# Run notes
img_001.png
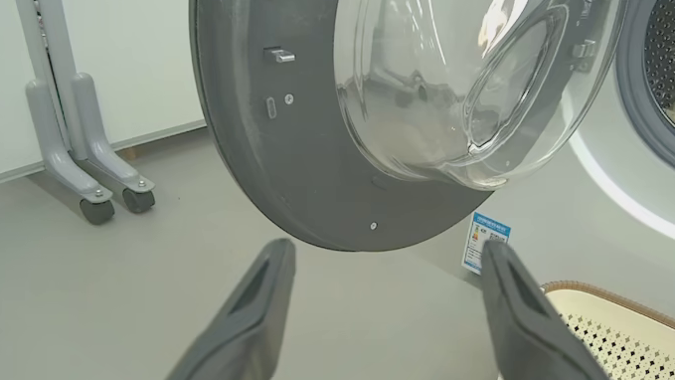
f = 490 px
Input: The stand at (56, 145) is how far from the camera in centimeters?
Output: 108.8 centimeters
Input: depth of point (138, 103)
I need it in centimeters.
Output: 113.8 centimeters
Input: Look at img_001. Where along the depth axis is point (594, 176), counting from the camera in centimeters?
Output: 62.0 centimeters
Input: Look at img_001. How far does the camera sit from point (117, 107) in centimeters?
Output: 111.2 centimeters
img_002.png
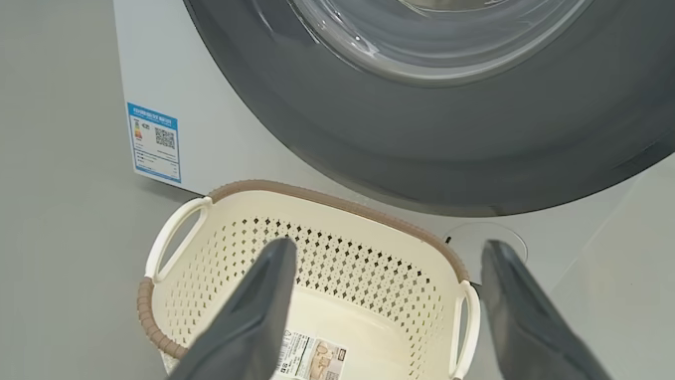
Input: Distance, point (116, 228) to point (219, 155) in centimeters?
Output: 16.5 centimeters
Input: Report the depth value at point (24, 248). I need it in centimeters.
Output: 60.7 centimeters
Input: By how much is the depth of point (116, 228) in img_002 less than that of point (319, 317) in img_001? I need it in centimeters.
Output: 12.0 centimeters
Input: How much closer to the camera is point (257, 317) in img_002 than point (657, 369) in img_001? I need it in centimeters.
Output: 49.4 centimeters
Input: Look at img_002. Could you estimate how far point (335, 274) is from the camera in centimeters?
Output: 59.2 centimeters
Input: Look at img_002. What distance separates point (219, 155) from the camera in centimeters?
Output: 62.2 centimeters
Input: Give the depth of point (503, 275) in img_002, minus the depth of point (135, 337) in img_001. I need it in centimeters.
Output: -64.8 centimeters
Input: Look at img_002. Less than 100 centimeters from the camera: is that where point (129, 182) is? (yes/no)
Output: yes
